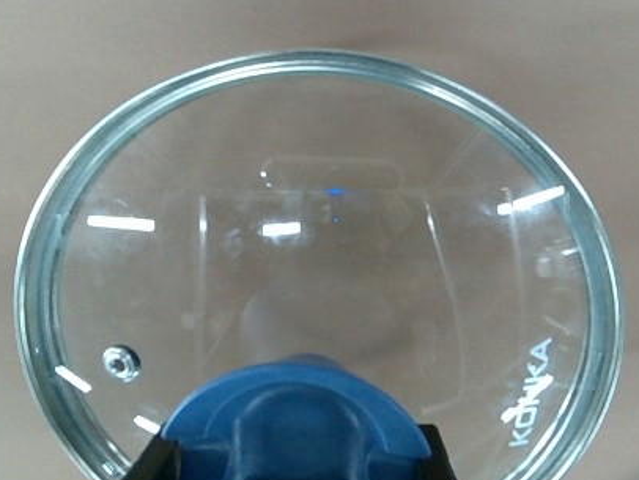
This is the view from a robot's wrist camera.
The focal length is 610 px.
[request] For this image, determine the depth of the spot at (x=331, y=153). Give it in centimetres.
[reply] 26.5 cm
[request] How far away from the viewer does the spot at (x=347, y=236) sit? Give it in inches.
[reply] 10.8 in
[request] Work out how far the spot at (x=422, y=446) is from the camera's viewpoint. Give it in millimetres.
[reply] 140 mm
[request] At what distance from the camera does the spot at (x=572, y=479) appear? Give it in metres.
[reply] 0.377 m
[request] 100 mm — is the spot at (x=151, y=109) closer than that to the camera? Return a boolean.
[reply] false
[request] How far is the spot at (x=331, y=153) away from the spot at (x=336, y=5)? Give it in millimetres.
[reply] 62 mm
